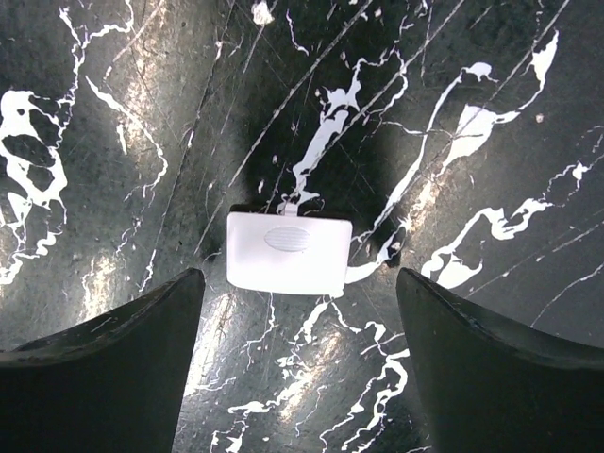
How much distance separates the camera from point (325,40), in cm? About 11.6 cm
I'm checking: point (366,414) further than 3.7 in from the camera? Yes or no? Yes
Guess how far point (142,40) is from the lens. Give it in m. About 0.116 m
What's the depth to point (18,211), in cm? About 14.6 cm
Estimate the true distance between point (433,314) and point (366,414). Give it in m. About 0.128 m
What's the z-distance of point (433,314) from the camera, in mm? About 106 mm
